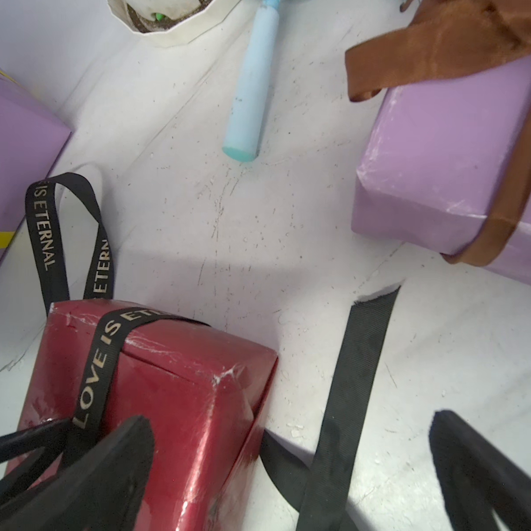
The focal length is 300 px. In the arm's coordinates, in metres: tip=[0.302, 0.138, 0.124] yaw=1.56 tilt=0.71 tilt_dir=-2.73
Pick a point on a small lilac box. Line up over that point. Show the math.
Small lilac box: at (457, 151)
Where the gripper would land: (343, 371)
Gap right in the image ≈ 0.060 m
Gap up in the image ≈ 0.094 m
Image right, in the arm's axes = (cos(yaw), sin(yaw)) = (cos(1.56), sin(1.56)) = (0.011, 1.000)
Image up, in the arm's axes = (-sin(yaw), cos(yaw)) = (-1.000, 0.011)
Move = gap right × image right + gap up × image up = 0.060 × (0.011, 1.000) + 0.094 × (-1.000, 0.011) = (-0.093, 0.061) m
Goal = tip + move = (0.302, 0.138) + (-0.093, 0.061) = (0.209, 0.199) m
Distance to move = √((-0.093)² + 0.061²) = 0.111 m
Lined up before the move (within 0.02 m)? 0.111 ≥ 0.02, so no
